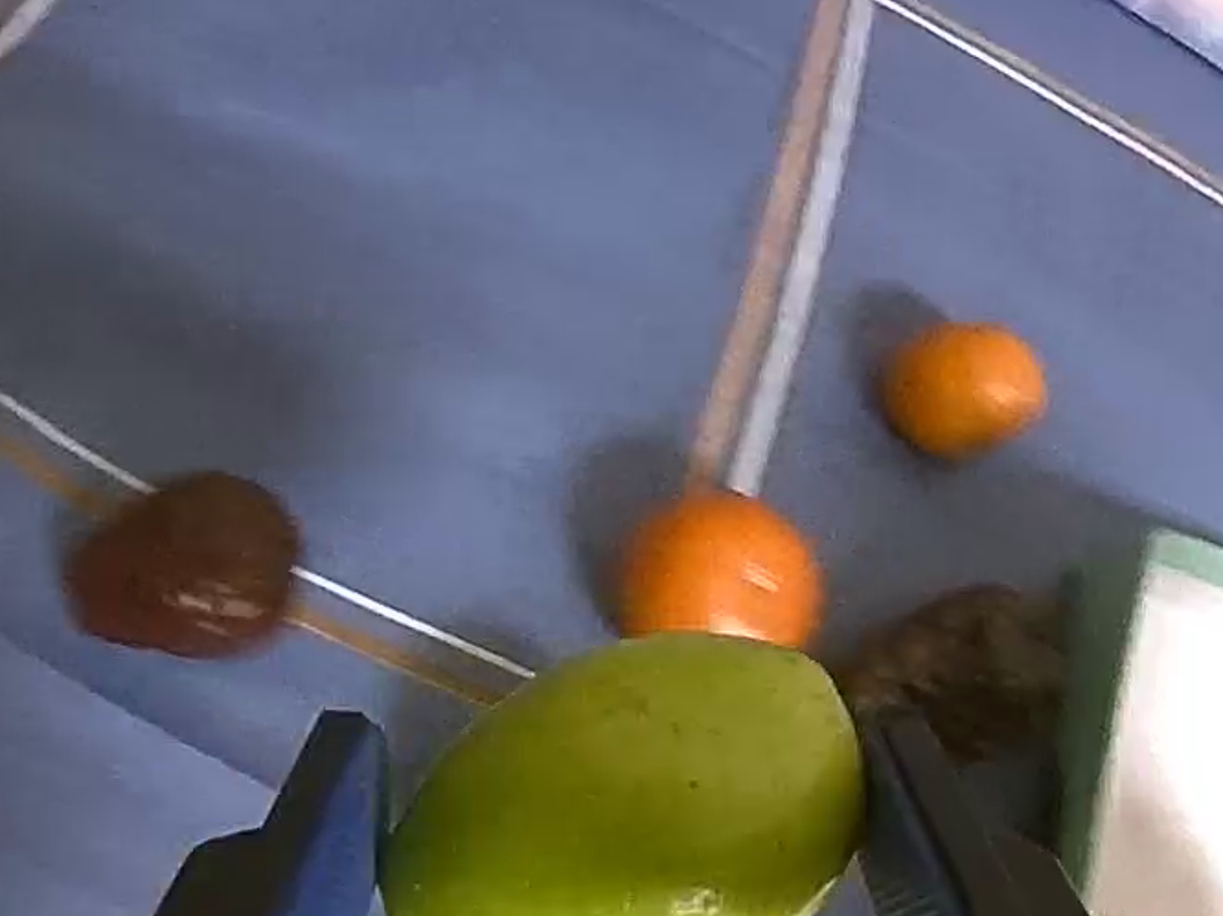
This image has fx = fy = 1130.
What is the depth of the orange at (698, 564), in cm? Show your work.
Physical size ≈ 3.7 cm
Edge pixels: (624, 559), (818, 572)
Size in the image = √((818 − 624)² + (572 − 559)²) = 194 px
Distance from the camera = focal length × physical size / size in the image = 1130 × 3.7 / 194 = 21.6 cm
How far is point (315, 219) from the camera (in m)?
0.236
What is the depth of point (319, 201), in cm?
23.7
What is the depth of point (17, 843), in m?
0.175
